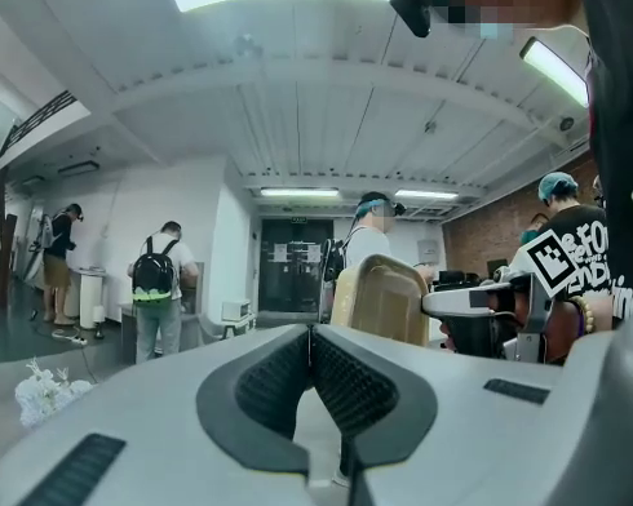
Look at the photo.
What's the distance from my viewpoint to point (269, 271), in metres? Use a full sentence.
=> Looking through the camera, point (269, 271) is about 5.08 m away.
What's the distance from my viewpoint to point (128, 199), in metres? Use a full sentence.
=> Looking through the camera, point (128, 199) is about 2.30 m away.
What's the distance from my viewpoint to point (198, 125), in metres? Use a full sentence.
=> Looking through the camera, point (198, 125) is about 1.91 m away.
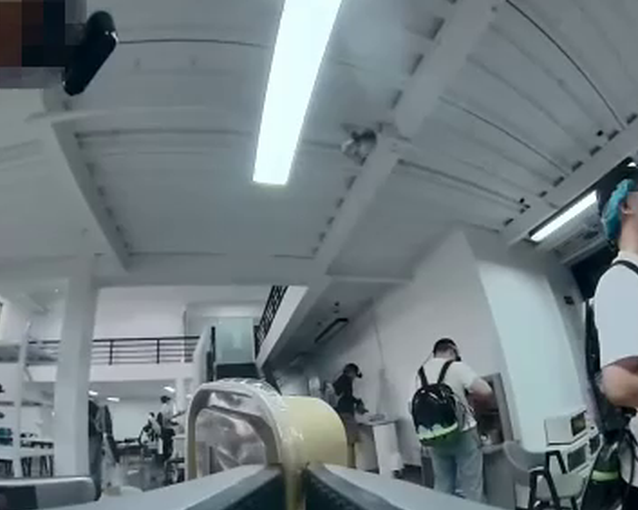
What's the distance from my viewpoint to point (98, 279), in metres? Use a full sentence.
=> Looking through the camera, point (98, 279) is about 2.40 m away.
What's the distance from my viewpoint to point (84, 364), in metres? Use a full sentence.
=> Looking through the camera, point (84, 364) is about 1.91 m away.
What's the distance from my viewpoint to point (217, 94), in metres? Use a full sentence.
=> Looking through the camera, point (217, 94) is about 1.59 m away.
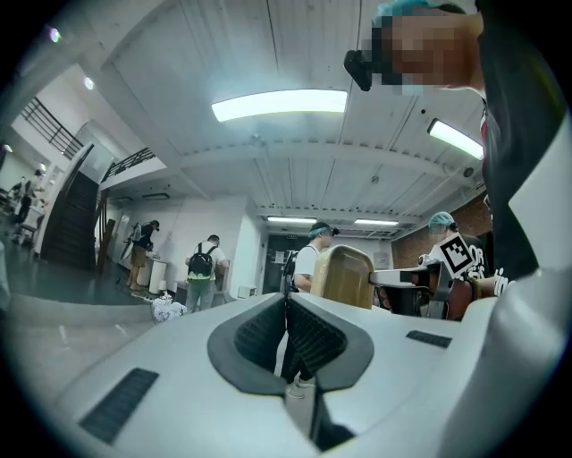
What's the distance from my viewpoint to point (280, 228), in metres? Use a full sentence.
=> Looking through the camera, point (280, 228) is about 5.23 m away.
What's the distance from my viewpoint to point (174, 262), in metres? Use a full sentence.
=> Looking through the camera, point (174, 262) is about 2.79 m away.
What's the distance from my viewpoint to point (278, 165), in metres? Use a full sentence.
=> Looking through the camera, point (278, 165) is about 2.31 m away.
